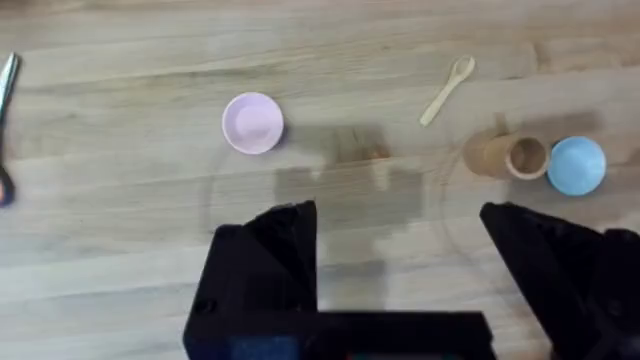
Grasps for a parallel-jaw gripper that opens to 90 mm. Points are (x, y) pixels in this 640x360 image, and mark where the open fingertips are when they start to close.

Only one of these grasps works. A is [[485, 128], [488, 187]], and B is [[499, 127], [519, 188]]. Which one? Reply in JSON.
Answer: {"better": "B", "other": "slips"}

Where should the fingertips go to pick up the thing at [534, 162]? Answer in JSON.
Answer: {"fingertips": [[513, 127], [514, 186]]}

